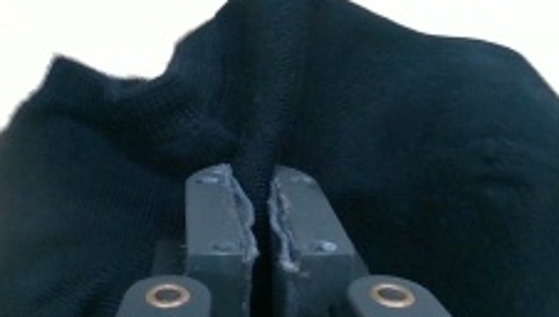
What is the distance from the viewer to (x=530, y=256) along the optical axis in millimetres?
99

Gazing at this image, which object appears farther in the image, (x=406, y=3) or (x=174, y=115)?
(x=406, y=3)

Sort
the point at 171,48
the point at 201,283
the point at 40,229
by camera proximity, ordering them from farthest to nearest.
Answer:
the point at 171,48 → the point at 40,229 → the point at 201,283

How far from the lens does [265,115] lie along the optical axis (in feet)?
0.351

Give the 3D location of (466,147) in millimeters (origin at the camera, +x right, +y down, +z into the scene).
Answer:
(34, -2, 104)

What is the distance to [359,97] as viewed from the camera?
112 millimetres

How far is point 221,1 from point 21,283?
0.087 m

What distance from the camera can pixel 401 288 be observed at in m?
0.074

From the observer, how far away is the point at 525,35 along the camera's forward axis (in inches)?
5.74

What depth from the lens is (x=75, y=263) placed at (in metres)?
0.094

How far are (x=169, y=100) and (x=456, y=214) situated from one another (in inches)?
2.31

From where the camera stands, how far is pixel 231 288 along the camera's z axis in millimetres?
76

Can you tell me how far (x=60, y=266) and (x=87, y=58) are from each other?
0.055m

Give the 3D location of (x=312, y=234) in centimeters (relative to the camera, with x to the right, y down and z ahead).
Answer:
(0.5, 1.1, 8.0)

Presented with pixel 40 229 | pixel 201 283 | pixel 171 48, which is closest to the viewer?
pixel 201 283

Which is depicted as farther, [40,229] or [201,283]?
[40,229]

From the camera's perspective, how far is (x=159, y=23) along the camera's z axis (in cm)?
13.7

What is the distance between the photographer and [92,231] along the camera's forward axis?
0.098 meters

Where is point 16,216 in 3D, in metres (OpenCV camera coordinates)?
(-0.052, 0.011, 0.099)

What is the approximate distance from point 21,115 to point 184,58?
37 mm

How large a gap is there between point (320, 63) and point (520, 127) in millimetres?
39

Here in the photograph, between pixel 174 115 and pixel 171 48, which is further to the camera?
pixel 171 48

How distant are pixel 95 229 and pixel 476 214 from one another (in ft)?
0.228
